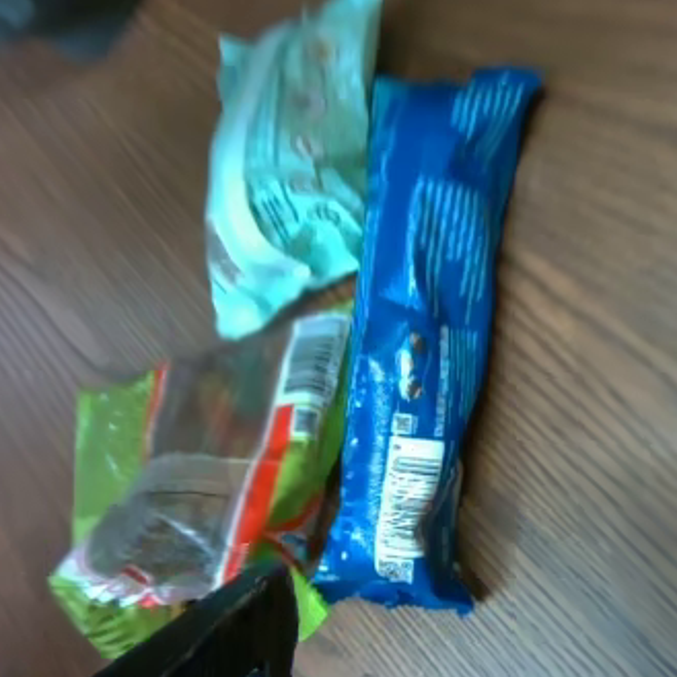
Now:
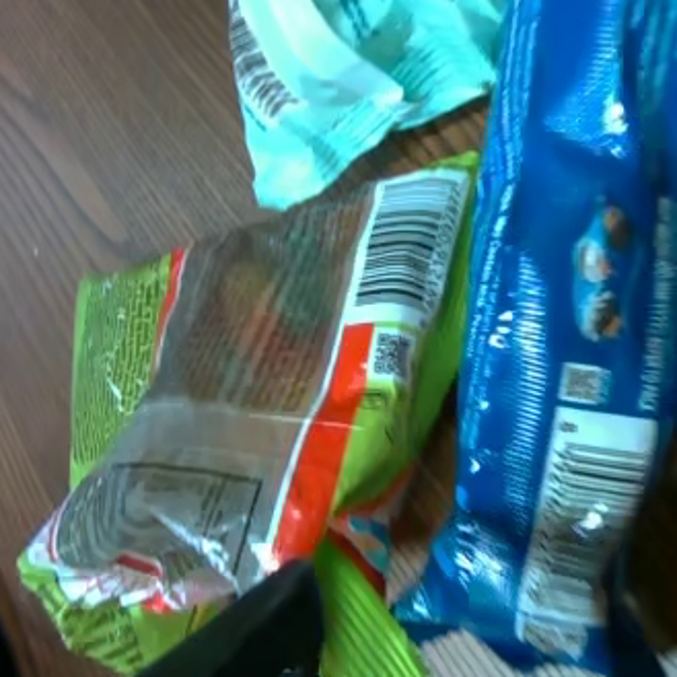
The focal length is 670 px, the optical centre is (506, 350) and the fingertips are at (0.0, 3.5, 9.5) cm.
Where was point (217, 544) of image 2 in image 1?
[202, 532]
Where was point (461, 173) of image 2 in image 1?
[346, 315]
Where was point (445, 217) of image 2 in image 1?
[337, 341]
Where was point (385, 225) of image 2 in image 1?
[301, 347]
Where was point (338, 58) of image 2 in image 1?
[271, 254]
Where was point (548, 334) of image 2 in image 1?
[385, 399]
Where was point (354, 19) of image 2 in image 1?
[281, 233]
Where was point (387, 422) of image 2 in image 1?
[303, 461]
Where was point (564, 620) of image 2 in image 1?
[402, 555]
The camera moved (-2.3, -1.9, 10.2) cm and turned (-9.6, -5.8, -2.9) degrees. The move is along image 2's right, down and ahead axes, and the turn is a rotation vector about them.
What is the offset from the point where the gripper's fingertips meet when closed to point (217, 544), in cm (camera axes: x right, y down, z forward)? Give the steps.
Same point in image 1: (202, 532)
Lens distortion: small
Without the rotation = (202, 532) rotated by (9.6, 5.8, 2.9) degrees = (282, 398)
Disparity in y = 398 - 544 = -146 px
Pixels from centre = 398 - 350 = 48 px
Depth = (focal length × move down - pixels from centre × move ahead) / disparity = (670 × (-1.9) - 48 × 10.2) / (-146) = (-1273 - 489.6) / (-146) = -1762.6 / (-146) = 12.1 cm
Right of the camera = (x - centre x) × depth / focal length = (217 - 506) × 12.1 / 670 = -5.2 cm
Down from the camera = (y - centre y) × depth / focal length = (544 - 350) × 12.1 / 670 = 3.5 cm
From the fingertips = (right, down, depth) - fingertips = (-5.2, 3.5, 12.1) - (0.0, 3.5, 9.5) = (-5.2, 0.0, 2.6) cm
Would closing now pinch that exact spot? no
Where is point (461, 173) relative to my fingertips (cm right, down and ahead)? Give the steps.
Same point in image 1: (346, 315)
Lens distortion: small
Without the rotation = (346, 315) rotated by (9.6, 5.8, 2.9) degrees = (418, 196)
Disparity in x = 418 - 461 = -43 px
Pixels from centre = 418 - 506 = -88 px
Depth = (focal length × move right - pixels from centre × move ahead) / disparity = (670 × (-2.3) - (-88) × 10.2) / (-43) = (-1541 - (-897.6)) / (-43) = -643.4 / (-43) = 15.0 cm
Right of the camera = (x - centre x) × depth / focal length = (461 - 506) × 15.0 / 670 = -1.0 cm
Down from the camera = (y - centre y) × depth / focal length = (173 - 350) × 15.0 / 670 = -4.0 cm
From the fingertips = (right, down, depth) - fingertips = (-1.0, -4.0, 15.0) - (0.0, 3.5, 9.5) = (-1.0, -7.5, 5.5) cm
Would closing now pinch that exact spot? no
